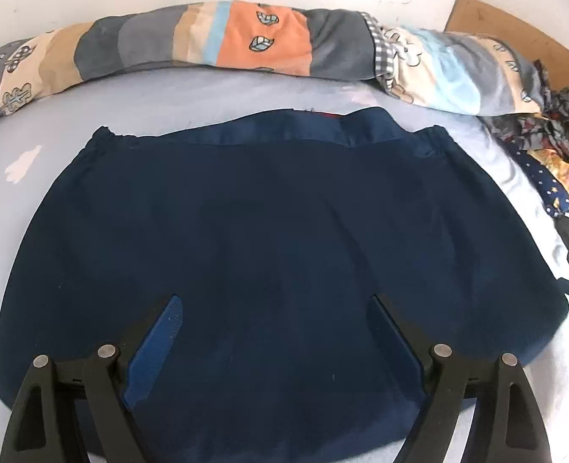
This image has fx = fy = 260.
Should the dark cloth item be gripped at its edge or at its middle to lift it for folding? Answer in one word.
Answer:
Edge
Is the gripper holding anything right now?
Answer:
No, its jaws are open and nothing is gripped between them.
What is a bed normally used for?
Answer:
It is used for sleeping or resting on.
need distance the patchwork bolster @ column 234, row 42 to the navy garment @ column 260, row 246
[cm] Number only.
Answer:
42.2
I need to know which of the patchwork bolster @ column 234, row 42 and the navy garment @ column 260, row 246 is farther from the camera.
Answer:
patchwork bolster
